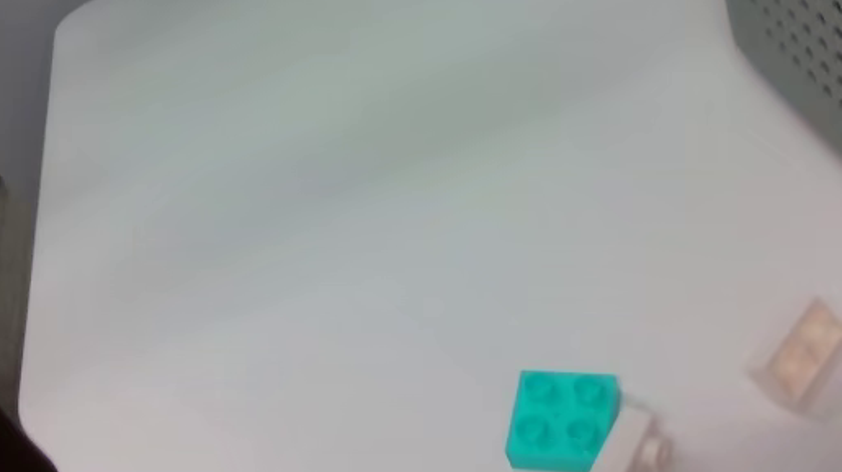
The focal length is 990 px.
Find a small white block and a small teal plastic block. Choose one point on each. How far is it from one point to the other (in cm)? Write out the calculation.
Small white block: pixel (633, 458), depth ≈ 29.7 cm
Small teal plastic block: pixel (564, 415), depth ≈ 31.6 cm
Offset in the image plane ≈ 1.7 cm
Depth offset = 31.6 − 29.7 = 1.9 cm
Total distance = √(offset in the image plane² + depth offset²) = √(1.7² + 1.9²) = 2.5 cm
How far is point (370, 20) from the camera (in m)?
0.56
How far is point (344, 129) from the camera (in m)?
0.49
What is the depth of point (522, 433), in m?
0.32
